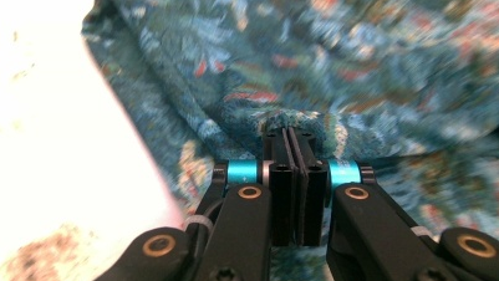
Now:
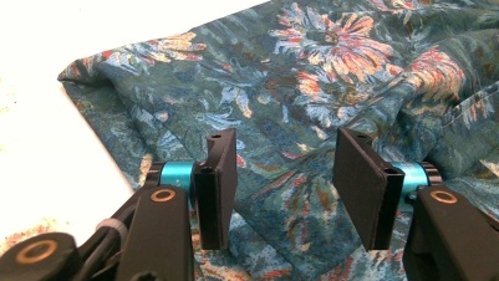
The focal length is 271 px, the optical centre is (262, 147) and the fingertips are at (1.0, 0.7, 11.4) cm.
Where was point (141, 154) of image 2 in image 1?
[181, 142]
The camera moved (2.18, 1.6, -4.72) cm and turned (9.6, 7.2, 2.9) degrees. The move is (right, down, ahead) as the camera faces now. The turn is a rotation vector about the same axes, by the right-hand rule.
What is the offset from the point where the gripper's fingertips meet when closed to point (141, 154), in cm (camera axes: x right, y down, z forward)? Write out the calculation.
In image 1: (181, 142)
Lens distortion: small
Without the rotation = (181, 142) rotated by (-9.6, -7.2, -2.9) degrees = (142, 194)
Parallax in y = 194 − 154 = 40 px
Pixels from centre = 194 − 147 = 47 px
Depth = (focal length × move down − pixels from centre × move ahead) / parallax = (271 × 1.6 − 47 × (-4.72)) / 40 = (433.6 − (-221.84)) / 40 = 655.44 / 40 = 16.4 cm
Right of the camera = (x − centre x) × depth / focal length = (141 − 262) × 16.4 / 271 = -7.3 cm
Down from the camera = (y − centre y) × depth / focal length = (154 − 147) × 16.4 / 271 = 0.4 cm
Offset = (right, down, depth) − fingertips = (-7.3, 0.4, 16.4) − (1.0, 0.7, 11.4) = (-8.3, -0.3, 5.0) cm
Between the fingers? no
